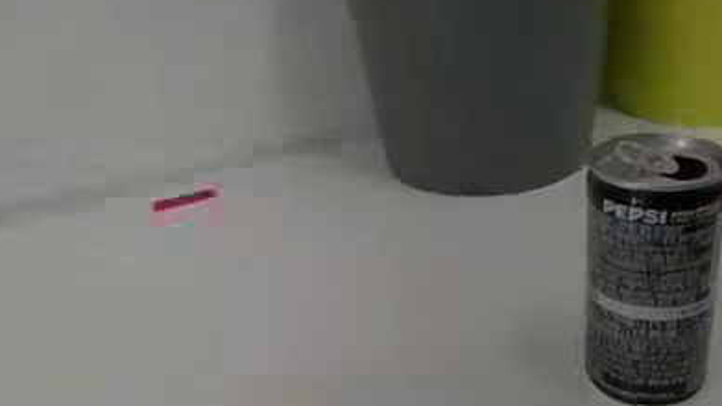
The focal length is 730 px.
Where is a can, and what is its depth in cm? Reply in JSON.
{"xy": [652, 222], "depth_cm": 26.1}
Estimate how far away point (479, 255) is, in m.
0.422
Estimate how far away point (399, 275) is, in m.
0.410
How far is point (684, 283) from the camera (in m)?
0.272
